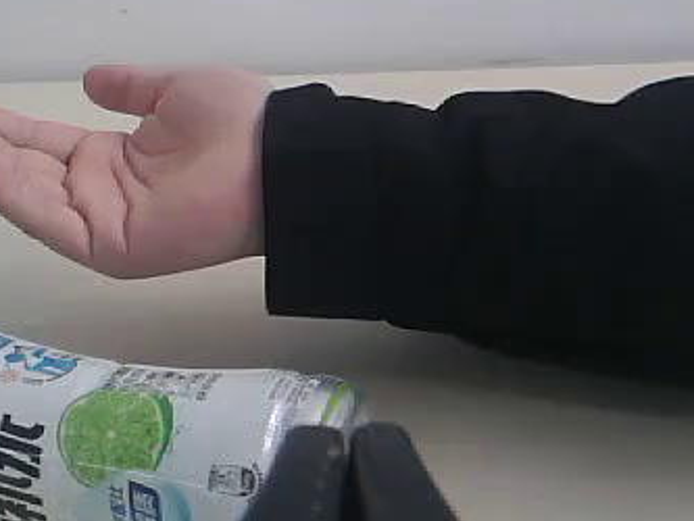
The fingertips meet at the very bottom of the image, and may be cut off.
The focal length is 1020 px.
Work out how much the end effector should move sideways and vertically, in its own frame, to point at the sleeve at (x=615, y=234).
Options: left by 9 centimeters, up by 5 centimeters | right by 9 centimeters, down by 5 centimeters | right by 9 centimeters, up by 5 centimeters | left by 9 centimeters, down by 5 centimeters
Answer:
right by 9 centimeters, down by 5 centimeters
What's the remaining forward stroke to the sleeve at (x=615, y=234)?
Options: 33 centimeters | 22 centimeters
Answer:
22 centimeters
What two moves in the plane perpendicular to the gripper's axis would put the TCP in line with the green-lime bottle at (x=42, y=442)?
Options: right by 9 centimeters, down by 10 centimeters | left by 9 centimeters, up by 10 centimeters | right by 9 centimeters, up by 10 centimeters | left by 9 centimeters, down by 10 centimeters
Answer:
left by 9 centimeters, down by 10 centimeters
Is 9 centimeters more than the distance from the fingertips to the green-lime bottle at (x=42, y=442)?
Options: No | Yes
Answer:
No
